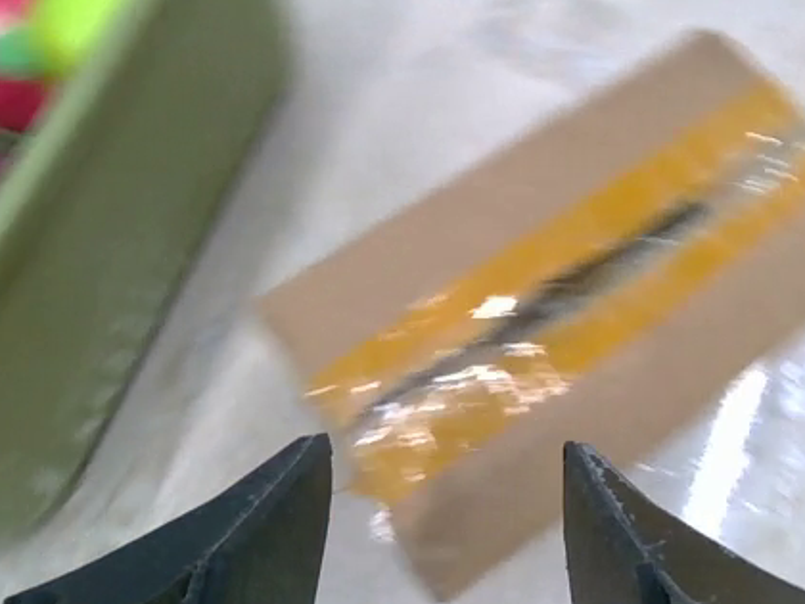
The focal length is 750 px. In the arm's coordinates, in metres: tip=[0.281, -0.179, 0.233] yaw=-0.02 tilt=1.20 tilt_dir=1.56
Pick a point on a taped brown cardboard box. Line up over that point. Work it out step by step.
Taped brown cardboard box: pixel (577, 292)
Spot straight below the gripper: (459, 508)
Error right in the image ≈ 0.038 m
Error up in the image ≈ 0.070 m
Image right, in the arm's axes = (cos(yaw), sin(yaw)) = (cos(-0.02), sin(-0.02)) = (1.000, -0.020)
Image up, in the arm's axes = (-sin(yaw), cos(yaw)) = (0.020, 1.000)
Move = error right × image right + error up × image up = 0.038 × (1.000, -0.020) + 0.070 × (0.020, 1.000) = (0.039, 0.069) m
Target = tip + move = (0.281, -0.179) + (0.039, 0.069) = (0.320, -0.110) m
Distance to move = √(0.039² + 0.069²) = 0.079 m
Lined up already (within 0.02 m)? 0.079 ≥ 0.02, so no
